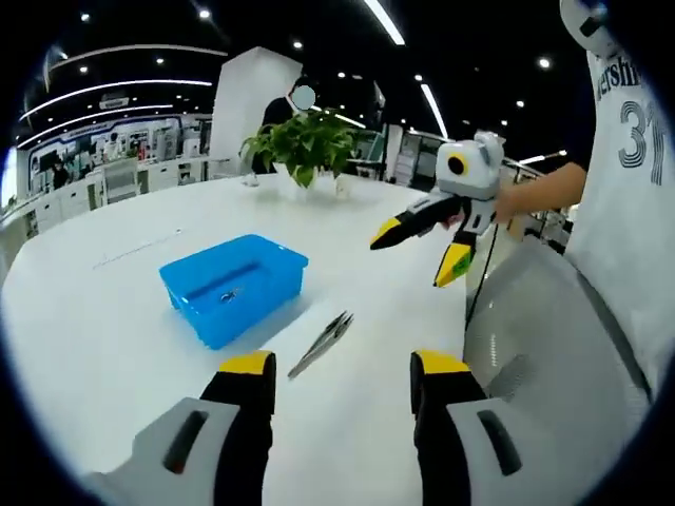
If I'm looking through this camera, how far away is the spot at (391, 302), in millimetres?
320 millimetres
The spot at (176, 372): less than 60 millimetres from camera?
no
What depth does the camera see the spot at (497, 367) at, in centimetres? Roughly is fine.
21 centimetres
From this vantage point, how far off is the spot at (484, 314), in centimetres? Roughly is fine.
30 centimetres
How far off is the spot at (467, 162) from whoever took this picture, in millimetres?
205 millimetres
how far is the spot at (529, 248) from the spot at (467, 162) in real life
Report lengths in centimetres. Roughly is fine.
20 centimetres
